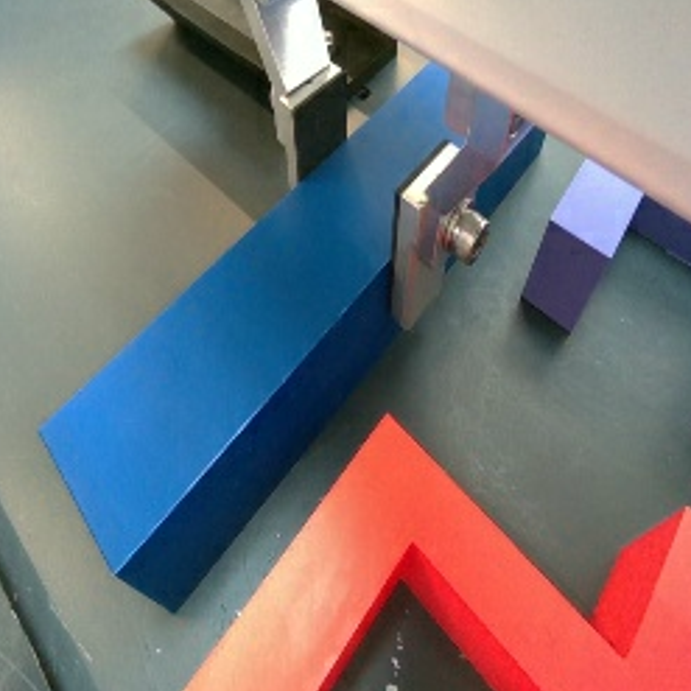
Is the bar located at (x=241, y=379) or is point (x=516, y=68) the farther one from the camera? Farther: the bar located at (x=241, y=379)
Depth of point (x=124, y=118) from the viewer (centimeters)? Somewhere near 21.5 cm.
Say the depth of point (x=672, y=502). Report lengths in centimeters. The camera is 13.1 cm from point (x=672, y=502).
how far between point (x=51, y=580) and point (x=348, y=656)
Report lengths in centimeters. Estimated: 8.8 cm.
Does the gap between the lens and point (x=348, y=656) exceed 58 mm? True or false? True
